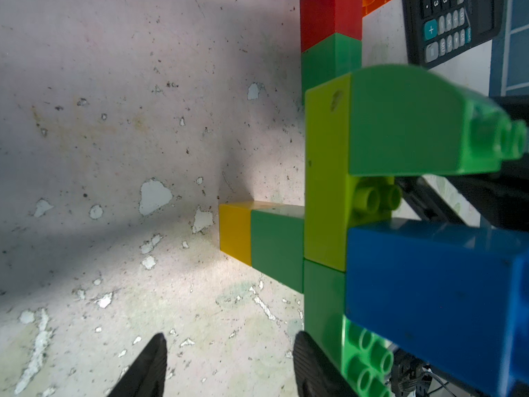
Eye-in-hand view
**Question:** How far off is the lime bar at column 324, row 182 from the fingertips in each gripper direction (mm)? Answer in JSON. Count right and down and forward as positive.
**Answer:** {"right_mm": 36, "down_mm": -54, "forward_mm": 21}

